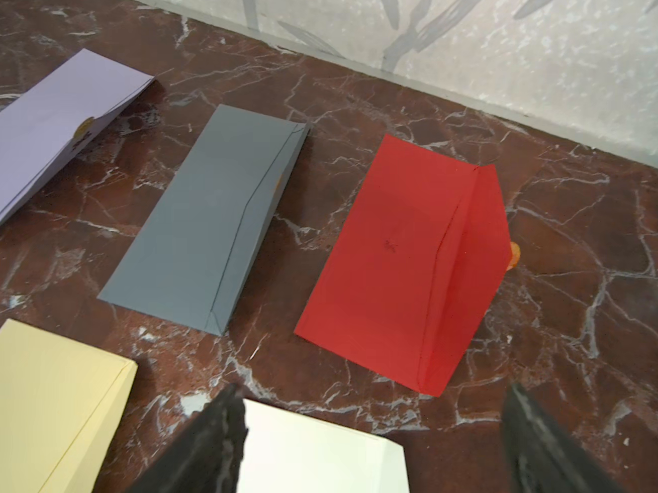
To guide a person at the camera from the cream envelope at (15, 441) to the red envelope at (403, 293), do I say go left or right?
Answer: right
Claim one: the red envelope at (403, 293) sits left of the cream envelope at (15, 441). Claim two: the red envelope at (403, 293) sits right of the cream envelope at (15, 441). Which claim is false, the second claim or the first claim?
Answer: the first claim
